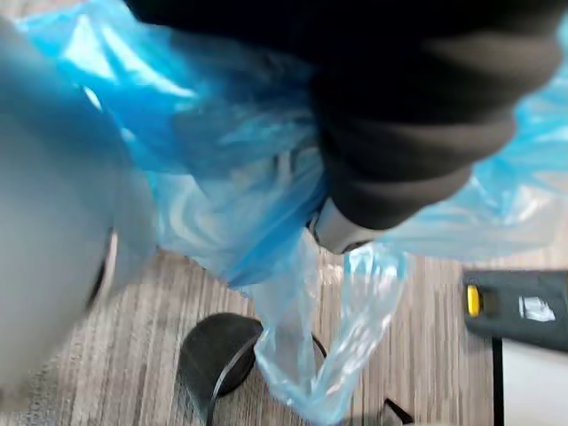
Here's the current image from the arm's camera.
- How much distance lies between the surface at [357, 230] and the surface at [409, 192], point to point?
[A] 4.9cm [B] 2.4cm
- B
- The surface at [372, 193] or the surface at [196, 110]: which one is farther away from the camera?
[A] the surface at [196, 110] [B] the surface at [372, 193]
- A
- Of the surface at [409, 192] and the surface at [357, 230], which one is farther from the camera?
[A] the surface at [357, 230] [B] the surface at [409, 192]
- A
